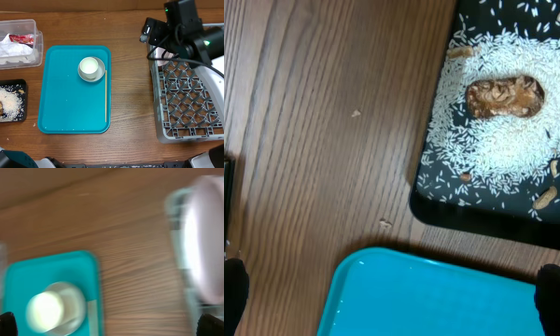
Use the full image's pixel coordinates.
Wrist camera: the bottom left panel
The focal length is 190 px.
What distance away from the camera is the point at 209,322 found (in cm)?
8.5

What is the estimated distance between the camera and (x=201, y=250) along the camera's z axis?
287 millimetres

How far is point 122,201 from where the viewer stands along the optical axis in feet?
1.57

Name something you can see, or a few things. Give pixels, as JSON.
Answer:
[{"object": "pale pink plate", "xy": [216, 240]}]

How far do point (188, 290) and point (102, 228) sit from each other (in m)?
0.24

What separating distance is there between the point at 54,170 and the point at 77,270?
26.5cm

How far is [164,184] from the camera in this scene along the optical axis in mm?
450

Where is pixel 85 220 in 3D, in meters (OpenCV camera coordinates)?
(-0.070, -0.085, 0.507)

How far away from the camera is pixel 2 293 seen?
1.804 ft

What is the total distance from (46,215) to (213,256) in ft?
1.52

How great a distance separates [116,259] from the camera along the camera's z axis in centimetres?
45.1

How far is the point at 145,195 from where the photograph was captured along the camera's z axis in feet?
1.51

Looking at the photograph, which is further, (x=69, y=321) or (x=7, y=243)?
(x=7, y=243)

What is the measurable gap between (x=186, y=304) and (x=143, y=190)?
0.28m

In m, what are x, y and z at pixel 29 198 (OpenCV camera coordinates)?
(-0.261, -0.170, 0.588)

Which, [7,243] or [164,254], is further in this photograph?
[7,243]

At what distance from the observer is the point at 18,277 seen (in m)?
0.54

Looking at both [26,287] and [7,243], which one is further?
[7,243]
